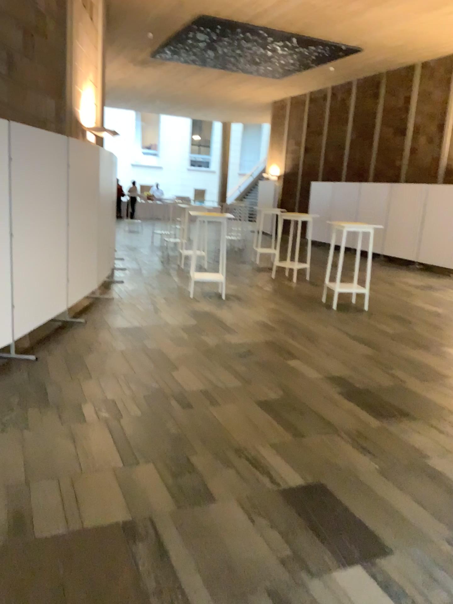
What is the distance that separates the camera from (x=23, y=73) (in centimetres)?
461

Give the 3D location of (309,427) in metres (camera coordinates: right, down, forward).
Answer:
(0.56, 0.86, 3.42)

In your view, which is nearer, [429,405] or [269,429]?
[269,429]

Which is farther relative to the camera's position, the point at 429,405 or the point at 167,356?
the point at 167,356

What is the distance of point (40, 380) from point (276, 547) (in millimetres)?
2406

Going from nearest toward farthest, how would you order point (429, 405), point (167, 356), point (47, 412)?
point (47, 412) < point (429, 405) < point (167, 356)

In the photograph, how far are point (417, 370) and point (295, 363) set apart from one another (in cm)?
113

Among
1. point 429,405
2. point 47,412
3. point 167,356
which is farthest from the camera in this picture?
point 167,356

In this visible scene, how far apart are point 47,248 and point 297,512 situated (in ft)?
11.3

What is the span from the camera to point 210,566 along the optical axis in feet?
6.88

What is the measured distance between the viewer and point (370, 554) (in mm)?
2217

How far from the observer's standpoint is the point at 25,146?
419cm

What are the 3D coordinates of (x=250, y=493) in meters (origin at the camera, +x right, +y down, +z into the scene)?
(0.12, 1.01, 2.62)

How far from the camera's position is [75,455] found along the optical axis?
285cm

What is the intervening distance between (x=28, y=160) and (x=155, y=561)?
11.2ft

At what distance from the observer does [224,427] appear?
3340mm

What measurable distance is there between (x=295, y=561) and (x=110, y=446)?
1308 millimetres

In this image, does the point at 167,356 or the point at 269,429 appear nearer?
the point at 269,429

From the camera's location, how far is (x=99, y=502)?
245 centimetres

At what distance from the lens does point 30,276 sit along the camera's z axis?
176 inches

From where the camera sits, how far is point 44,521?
2293 mm

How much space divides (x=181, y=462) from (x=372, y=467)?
44.0 inches

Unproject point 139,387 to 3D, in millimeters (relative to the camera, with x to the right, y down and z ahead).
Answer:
(-684, 672, 3896)
